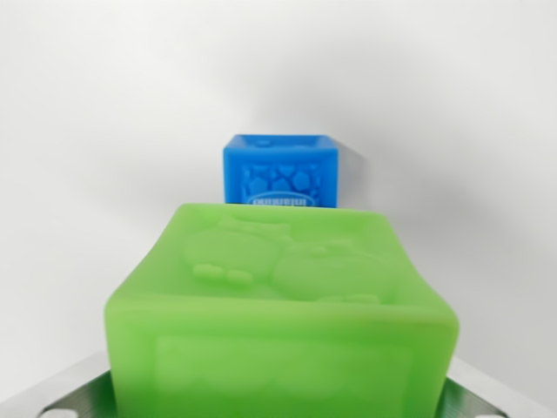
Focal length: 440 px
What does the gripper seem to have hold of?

The green block, it seems.

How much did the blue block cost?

I can't tell its price from a photo.

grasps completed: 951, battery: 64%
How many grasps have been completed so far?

951 grasps

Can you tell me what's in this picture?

A green block with raised shapes is close to the camera between dark gripper parts, with a blue block behind it on a plain white surface.

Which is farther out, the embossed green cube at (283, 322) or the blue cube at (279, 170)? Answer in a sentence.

The blue cube is deeper.

